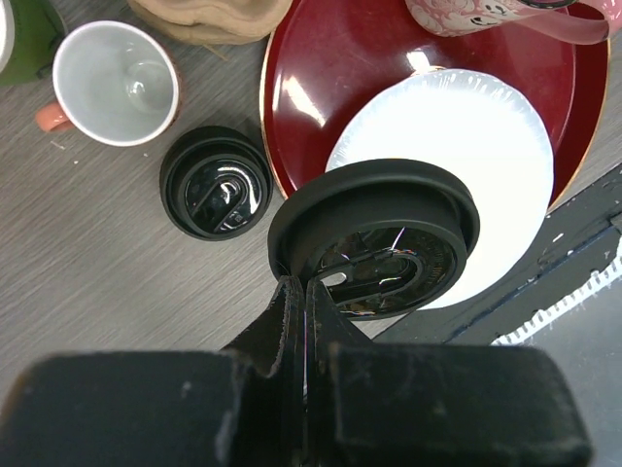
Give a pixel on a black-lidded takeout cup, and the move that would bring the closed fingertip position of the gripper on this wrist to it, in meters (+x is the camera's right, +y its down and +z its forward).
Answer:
(374, 238), offset (0.027, -0.017, -0.006)

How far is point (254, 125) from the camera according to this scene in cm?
32.2

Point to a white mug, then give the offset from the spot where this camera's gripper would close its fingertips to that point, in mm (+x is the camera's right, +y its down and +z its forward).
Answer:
(118, 71), offset (-135, -136, 121)

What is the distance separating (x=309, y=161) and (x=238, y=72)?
0.092 m

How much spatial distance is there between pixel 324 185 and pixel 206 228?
0.185 metres

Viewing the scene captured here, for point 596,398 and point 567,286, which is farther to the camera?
point 596,398

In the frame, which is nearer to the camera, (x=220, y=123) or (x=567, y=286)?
(x=220, y=123)

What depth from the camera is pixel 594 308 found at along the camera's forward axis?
17.59 inches

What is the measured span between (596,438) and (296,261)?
623 millimetres

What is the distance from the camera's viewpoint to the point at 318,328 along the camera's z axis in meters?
0.091

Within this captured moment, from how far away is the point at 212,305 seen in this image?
0.374 metres

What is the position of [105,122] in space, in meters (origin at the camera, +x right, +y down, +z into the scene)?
(-0.130, -0.071, 0.238)

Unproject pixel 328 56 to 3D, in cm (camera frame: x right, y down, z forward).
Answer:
(1.3, -14.5, 30.9)

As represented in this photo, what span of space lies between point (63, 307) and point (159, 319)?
3.40 inches

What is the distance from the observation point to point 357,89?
0.322m

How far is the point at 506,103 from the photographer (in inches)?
12.18

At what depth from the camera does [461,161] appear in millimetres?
337

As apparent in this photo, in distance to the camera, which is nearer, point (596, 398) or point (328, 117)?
point (328, 117)

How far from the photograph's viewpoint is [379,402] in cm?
3.2
